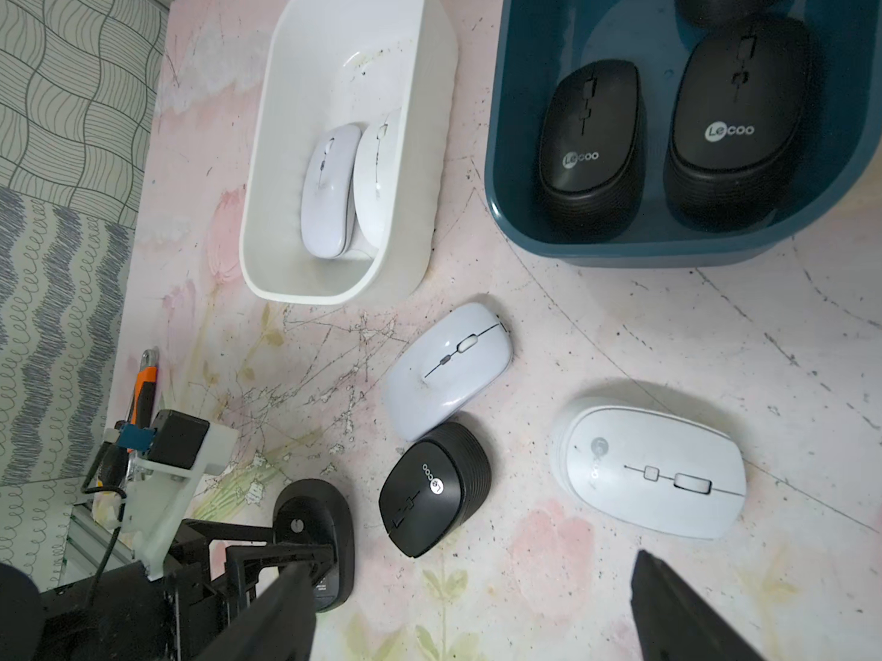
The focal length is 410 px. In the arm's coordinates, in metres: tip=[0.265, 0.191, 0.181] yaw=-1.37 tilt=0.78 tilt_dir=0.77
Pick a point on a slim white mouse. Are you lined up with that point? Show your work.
Slim white mouse: at (461, 352)
Going straight down, the gripper lands at: (595, 498)
Gap right in the image ≈ -0.084 m
Gap up in the image ≈ 0.081 m
Image right, in the arm's axes = (cos(yaw), sin(yaw)) = (cos(-1.37), sin(-1.37)) = (0.199, -0.980)
Image up, in the arm's axes = (-sin(yaw), cos(yaw)) = (0.980, 0.199)
Move = gap right * image right + gap up * image up = -0.084 * (0.199, -0.980) + 0.081 * (0.980, 0.199) = (0.063, 0.098) m
New position = tip + move = (0.265, 0.191) + (0.063, 0.098) = (0.328, 0.289) m
Distance to move = sqrt(0.063^2 + 0.098^2) = 0.117 m
Lined up (within 0.02 m)? 0.117 >= 0.02, so no
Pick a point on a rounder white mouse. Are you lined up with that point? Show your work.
Rounder white mouse: at (376, 156)
Going straight down, the gripper lands at: (595, 498)
Gap right in the image ≈ -0.151 m
Gap up in the image ≈ 0.227 m
Image right, in the arm's axes = (cos(yaw), sin(yaw)) = (cos(-1.37), sin(-1.37)) = (0.199, -0.980)
Image up, in the arm's axes = (-sin(yaw), cos(yaw)) = (0.980, 0.199)
Move = gap right * image right + gap up * image up = -0.151 * (0.199, -0.980) + 0.227 * (0.980, 0.199) = (0.192, 0.193) m
New position = tip + move = (0.265, 0.191) + (0.192, 0.193) = (0.457, 0.384) m
Distance to move = sqrt(0.192^2 + 0.193^2) = 0.272 m
Lined up (within 0.02 m)? 0.272 >= 0.02, so no
